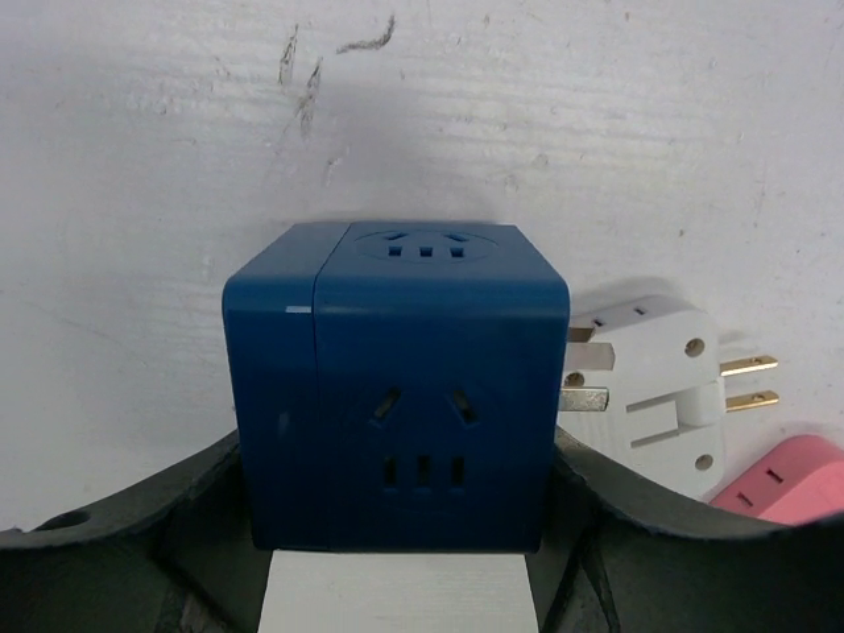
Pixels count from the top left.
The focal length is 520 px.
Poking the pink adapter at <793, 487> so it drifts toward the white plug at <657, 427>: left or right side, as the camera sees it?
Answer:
Right.
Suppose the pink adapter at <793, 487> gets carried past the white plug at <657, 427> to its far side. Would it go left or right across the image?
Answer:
Left.
